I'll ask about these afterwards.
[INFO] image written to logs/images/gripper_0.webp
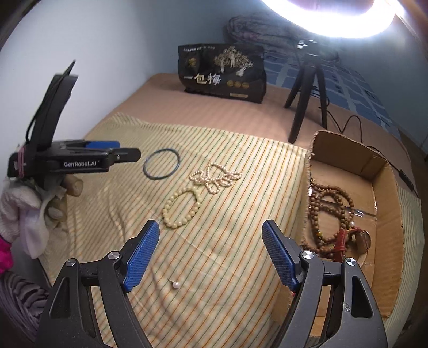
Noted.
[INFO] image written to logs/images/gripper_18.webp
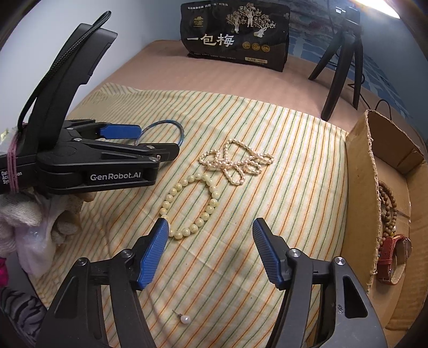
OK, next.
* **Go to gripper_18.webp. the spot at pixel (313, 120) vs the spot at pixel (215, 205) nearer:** the spot at pixel (215, 205)
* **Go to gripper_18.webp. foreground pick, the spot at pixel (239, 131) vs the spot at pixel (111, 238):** the spot at pixel (111, 238)
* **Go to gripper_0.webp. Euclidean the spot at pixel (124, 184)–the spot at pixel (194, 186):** 13cm
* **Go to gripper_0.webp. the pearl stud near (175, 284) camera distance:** 16cm
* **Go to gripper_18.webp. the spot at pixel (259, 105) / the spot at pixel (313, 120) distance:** 8cm
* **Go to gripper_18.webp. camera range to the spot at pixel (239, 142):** 18cm
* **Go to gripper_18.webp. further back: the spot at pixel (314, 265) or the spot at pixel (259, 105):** the spot at pixel (259, 105)
